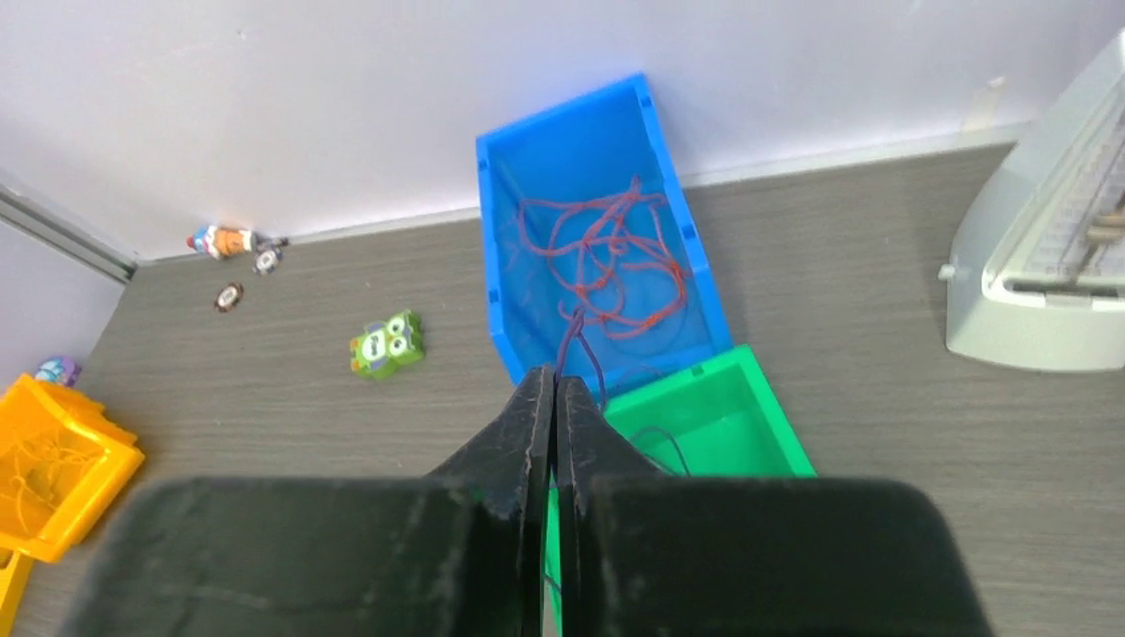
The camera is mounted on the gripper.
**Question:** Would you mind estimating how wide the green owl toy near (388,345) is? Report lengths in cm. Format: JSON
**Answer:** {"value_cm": 7.2}

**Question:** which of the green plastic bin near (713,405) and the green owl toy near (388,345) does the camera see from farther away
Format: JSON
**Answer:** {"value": "green owl toy"}

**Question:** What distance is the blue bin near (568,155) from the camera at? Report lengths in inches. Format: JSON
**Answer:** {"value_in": 20.0}

